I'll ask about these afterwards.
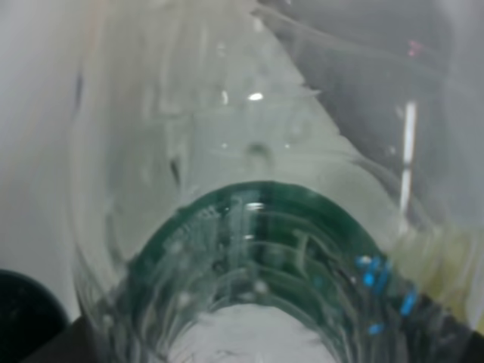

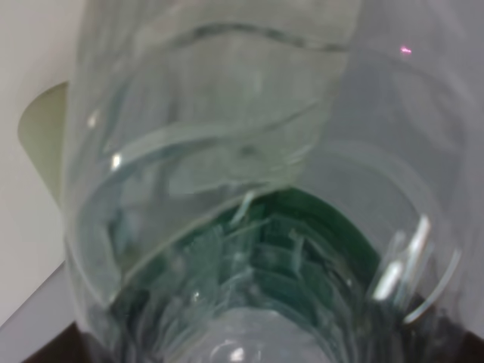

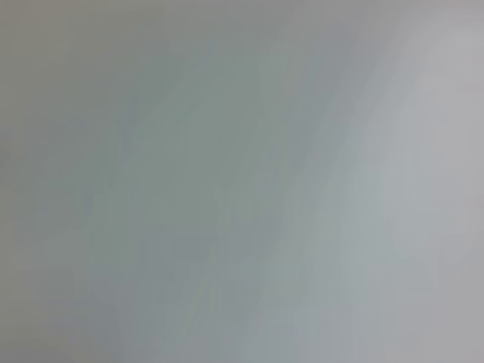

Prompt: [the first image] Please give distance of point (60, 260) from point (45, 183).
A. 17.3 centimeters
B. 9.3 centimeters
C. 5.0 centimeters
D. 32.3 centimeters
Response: C

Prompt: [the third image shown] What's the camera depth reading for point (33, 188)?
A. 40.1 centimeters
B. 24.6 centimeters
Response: A

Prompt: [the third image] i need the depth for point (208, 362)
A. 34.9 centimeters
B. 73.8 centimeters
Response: A

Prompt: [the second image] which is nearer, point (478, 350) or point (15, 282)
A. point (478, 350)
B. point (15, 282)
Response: A

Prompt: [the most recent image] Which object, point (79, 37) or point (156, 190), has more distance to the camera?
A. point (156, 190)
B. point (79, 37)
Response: B

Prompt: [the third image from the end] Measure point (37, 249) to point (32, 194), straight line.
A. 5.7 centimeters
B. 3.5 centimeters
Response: B

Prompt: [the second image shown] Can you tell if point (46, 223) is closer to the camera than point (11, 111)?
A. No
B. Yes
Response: A

